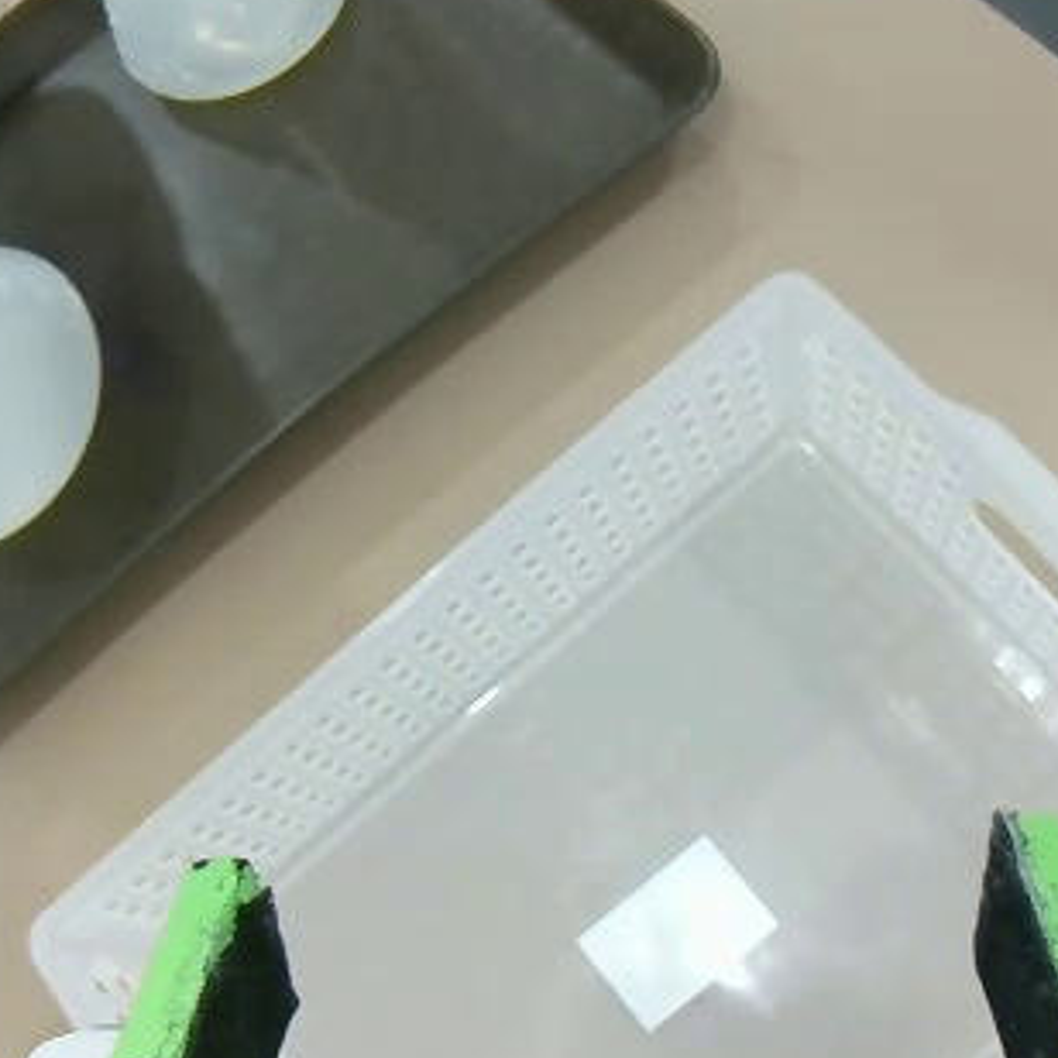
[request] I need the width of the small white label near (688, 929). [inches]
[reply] 2.0 inches wide.
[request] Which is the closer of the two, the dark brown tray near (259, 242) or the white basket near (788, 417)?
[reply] The white basket is closest.
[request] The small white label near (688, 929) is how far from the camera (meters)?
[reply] Roughly 0.363 meters.
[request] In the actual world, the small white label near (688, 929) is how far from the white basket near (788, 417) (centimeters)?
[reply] About 16.2 centimeters apart.
